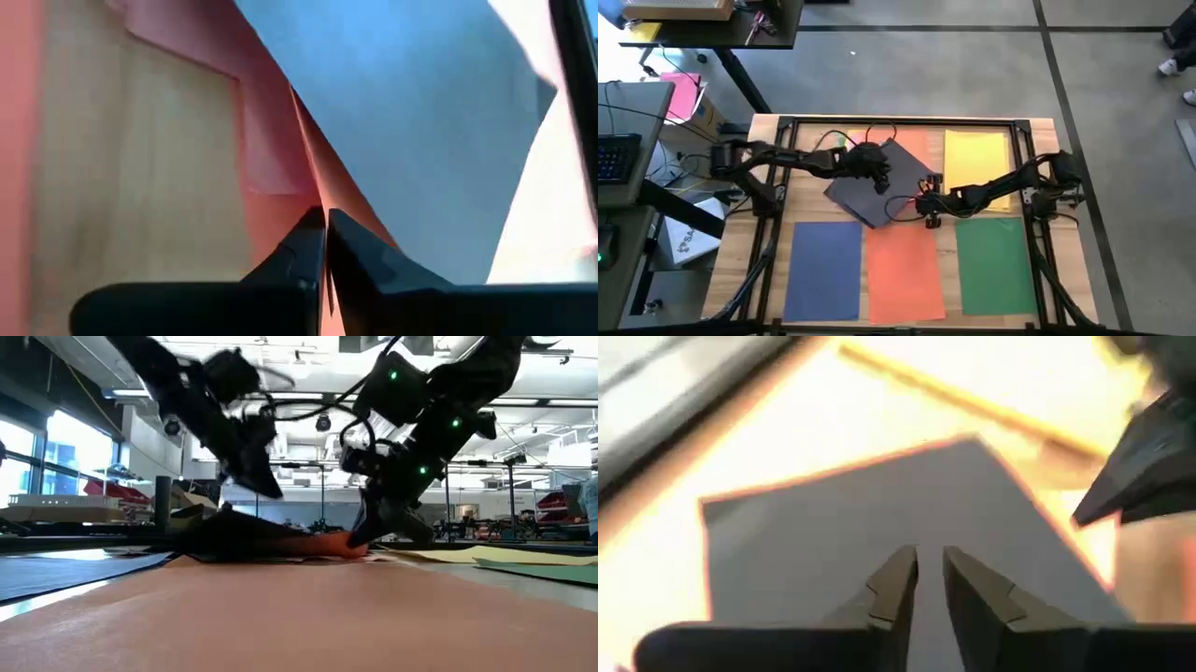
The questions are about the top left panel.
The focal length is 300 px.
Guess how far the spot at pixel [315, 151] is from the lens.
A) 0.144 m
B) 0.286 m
A
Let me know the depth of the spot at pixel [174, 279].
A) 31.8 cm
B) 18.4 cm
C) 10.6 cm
C
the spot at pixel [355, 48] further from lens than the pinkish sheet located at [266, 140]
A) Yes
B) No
A
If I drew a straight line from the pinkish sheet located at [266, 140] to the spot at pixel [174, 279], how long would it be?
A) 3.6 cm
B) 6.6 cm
B
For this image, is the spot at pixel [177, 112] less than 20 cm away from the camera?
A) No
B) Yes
B
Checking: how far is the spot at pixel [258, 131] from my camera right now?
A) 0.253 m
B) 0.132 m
B
